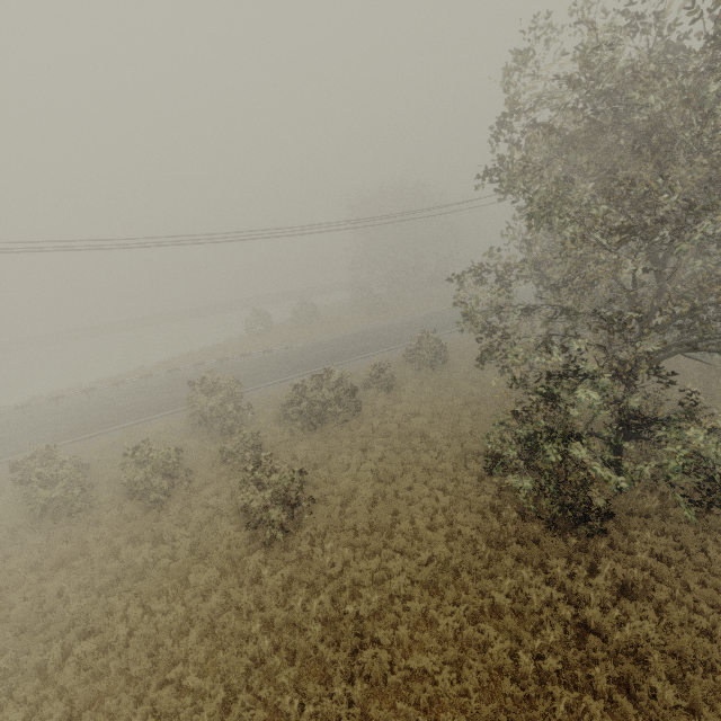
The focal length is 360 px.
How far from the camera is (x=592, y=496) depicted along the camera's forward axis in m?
11.5

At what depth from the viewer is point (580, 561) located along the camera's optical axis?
36.2 ft

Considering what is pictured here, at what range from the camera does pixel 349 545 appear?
13.0 m

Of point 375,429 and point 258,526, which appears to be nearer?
point 258,526

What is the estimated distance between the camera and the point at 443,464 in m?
15.8

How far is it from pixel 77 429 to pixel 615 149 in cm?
3014

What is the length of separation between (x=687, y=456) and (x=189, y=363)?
3398 cm

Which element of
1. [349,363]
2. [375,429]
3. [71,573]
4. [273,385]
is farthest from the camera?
[349,363]

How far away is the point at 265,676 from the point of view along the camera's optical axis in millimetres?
9422

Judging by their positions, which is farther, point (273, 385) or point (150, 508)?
point (273, 385)

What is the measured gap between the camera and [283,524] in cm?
1299

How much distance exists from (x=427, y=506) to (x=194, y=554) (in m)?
8.92

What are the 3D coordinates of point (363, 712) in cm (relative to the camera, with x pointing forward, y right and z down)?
(851, 7, 831)

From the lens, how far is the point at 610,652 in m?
9.08

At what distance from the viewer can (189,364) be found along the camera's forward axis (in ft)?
101

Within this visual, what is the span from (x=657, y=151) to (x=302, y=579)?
1476 centimetres

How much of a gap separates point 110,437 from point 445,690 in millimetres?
22196

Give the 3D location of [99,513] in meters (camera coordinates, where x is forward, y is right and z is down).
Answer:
(15.87, -11.48, 6.72)

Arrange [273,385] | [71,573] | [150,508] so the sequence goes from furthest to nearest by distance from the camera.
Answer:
[273,385]
[150,508]
[71,573]

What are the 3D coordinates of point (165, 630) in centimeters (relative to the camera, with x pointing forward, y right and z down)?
(1056, -573, 791)

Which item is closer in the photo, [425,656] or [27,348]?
[425,656]
